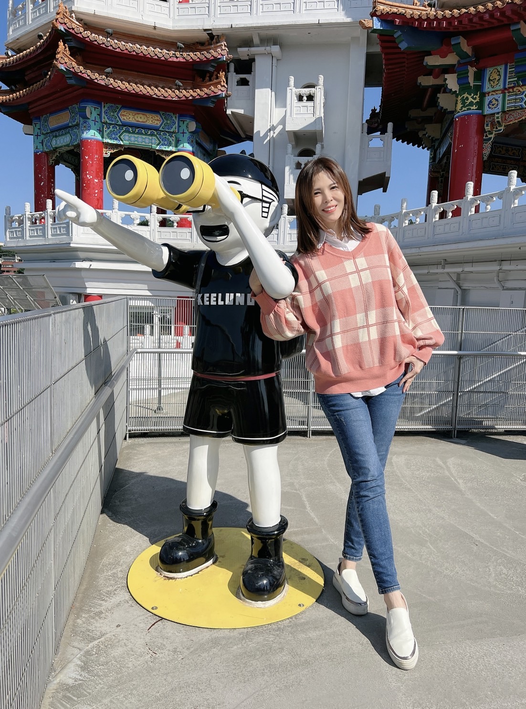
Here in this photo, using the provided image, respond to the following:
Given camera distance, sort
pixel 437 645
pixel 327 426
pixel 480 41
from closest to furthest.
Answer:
1. pixel 437 645
2. pixel 327 426
3. pixel 480 41

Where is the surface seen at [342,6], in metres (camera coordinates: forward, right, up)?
(9.91, 1.63, 7.10)

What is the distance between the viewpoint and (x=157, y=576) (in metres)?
2.29

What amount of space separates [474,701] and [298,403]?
3.29 m

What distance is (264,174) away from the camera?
2320 mm

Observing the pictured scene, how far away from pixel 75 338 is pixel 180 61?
29.0 feet

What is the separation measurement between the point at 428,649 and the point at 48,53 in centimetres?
1123

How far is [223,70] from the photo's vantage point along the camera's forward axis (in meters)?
9.59

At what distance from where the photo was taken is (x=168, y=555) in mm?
2271

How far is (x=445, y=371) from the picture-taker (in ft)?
16.3

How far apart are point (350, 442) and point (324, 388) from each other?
0.24 m

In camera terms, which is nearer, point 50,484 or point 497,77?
point 50,484

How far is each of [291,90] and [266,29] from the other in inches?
55.3

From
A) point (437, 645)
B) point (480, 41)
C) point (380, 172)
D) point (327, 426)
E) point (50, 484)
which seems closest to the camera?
point (50, 484)

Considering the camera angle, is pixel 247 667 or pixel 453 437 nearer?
pixel 247 667

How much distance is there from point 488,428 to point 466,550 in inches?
108

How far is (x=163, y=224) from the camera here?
10.9 meters

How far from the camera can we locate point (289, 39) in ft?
34.9

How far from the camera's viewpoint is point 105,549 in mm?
2568

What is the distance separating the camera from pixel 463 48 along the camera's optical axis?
816cm

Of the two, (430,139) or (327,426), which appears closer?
(327,426)

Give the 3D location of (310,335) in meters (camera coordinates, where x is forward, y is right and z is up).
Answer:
(2.05, 0.20, 0.08)

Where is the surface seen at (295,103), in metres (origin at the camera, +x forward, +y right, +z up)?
(10.27, 0.68, 5.30)
